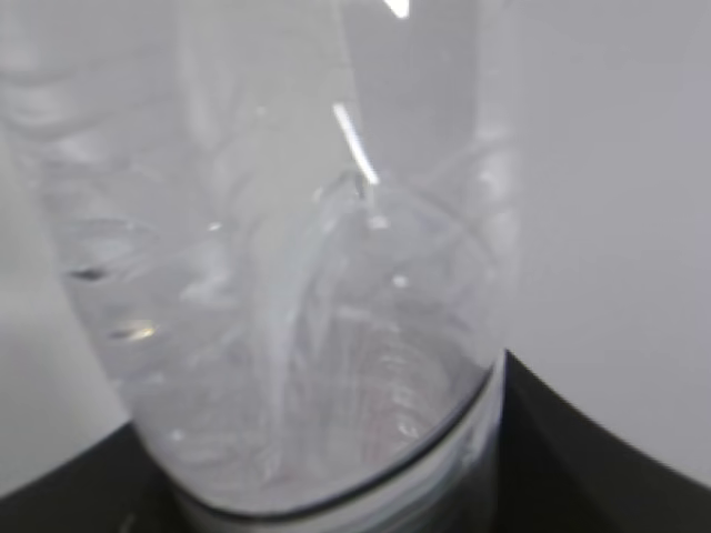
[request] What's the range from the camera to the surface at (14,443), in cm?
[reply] 19.1
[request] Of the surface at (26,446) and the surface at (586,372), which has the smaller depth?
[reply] surface at (26,446)
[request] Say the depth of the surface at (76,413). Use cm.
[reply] 22.0
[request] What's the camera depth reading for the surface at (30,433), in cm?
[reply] 19.8
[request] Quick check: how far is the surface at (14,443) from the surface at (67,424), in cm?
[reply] 2.5
